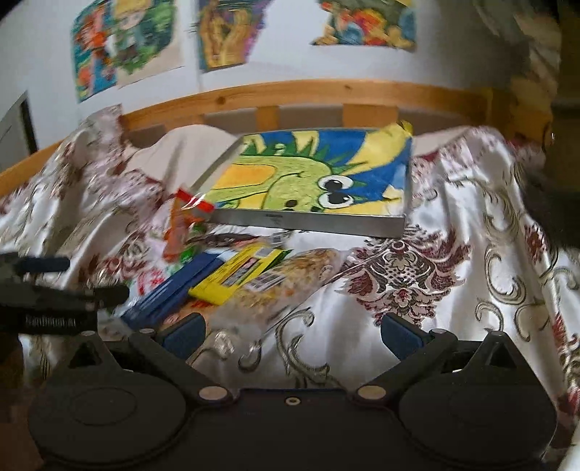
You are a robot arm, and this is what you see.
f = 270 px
Quick check: how far is the spot at pixel (287, 228) from the spot at pixel (233, 190) (mm)?
164 mm
Check which of the spot at pixel (233, 190) and the spot at pixel (294, 207) is farther from the camera.
the spot at pixel (233, 190)
What distance is there between the spot at pixel (439, 233) and the spot at pixel (294, 207) (mm)?
204 mm
The spot at pixel (464, 128) and the spot at pixel (213, 129): distance (mm)?
518 mm
